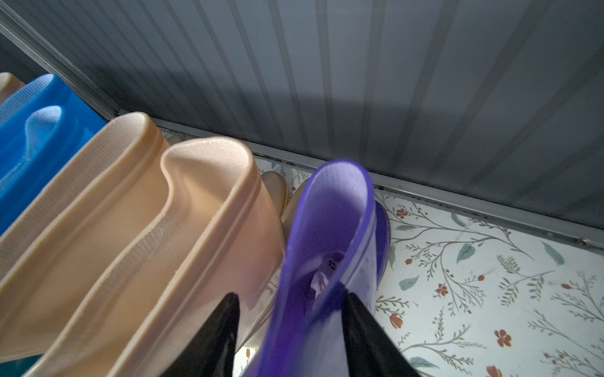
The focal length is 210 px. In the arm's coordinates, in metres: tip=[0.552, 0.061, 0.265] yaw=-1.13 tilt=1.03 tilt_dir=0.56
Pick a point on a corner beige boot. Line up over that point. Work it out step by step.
Corner beige boot: pixel (47, 283)
Spot straight below the gripper: (293, 305)
Error right in the picture ≈ -0.151 m
Error up in the picture ≈ 0.011 m
Picture right, in the arm's axes = (cos(yaw), sin(yaw)) = (cos(-1.13), sin(-1.13)) = (0.427, -0.904)
Picture up, in the arm's axes = (-sin(yaw), cos(yaw)) = (0.904, 0.427)
Move = error right * picture right + error up * picture up = -0.151 * (0.427, -0.904) + 0.011 * (0.904, 0.427) = (-0.055, 0.141) m
Goal = tip + move = (0.552, 0.061) + (-0.055, 0.141) = (0.497, 0.202) m
Length of the move = sqrt((-0.055)^2 + 0.141^2) = 0.151 m
Already lined up (within 0.02 m)? 0.151 >= 0.02, so no
